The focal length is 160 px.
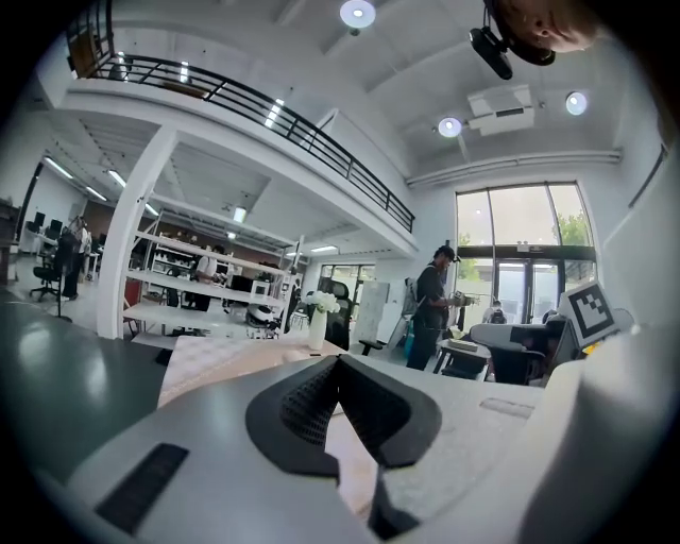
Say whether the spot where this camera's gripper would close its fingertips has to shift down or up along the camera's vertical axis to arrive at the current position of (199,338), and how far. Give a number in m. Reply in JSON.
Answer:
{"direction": "down", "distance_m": 0.199}

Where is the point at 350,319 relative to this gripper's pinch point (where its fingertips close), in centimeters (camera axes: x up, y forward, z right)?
(-40.6, 146.5, 11.9)

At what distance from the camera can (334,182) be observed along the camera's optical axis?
222.5 centimetres

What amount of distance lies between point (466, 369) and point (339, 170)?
3.63m

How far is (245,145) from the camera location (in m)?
1.47

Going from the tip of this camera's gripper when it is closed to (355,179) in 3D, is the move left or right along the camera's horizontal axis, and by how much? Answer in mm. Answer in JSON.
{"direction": "right", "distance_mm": 349}

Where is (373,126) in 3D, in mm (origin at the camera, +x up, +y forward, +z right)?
(3762, 3222, 922)

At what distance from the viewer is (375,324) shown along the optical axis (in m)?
3.92

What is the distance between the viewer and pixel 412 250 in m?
3.88

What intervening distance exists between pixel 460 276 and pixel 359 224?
2760 millimetres

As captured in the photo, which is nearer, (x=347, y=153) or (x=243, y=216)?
(x=347, y=153)

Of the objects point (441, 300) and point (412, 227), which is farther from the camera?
point (412, 227)

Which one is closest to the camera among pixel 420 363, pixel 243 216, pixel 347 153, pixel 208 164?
pixel 420 363

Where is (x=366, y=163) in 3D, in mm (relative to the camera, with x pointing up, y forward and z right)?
(2573, 3280, 664)

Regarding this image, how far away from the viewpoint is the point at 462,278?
3.26 metres

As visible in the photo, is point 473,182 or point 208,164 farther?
point 473,182

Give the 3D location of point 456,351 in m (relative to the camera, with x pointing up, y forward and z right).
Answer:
(-0.683, 1.145, 1.045)

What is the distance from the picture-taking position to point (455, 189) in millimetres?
3580

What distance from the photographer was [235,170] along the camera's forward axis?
213.5 centimetres

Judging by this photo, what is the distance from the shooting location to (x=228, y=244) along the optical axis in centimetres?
501.2

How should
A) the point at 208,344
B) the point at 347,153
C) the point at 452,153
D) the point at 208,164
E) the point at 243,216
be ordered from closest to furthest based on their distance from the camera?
the point at 208,344
the point at 208,164
the point at 347,153
the point at 243,216
the point at 452,153

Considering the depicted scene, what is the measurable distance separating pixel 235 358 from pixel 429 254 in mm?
4312

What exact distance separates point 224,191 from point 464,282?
18.832 ft

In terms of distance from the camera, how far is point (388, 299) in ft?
12.95

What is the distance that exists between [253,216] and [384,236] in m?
3.23

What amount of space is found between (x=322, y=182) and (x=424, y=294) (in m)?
2.03

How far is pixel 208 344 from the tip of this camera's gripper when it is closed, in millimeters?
629
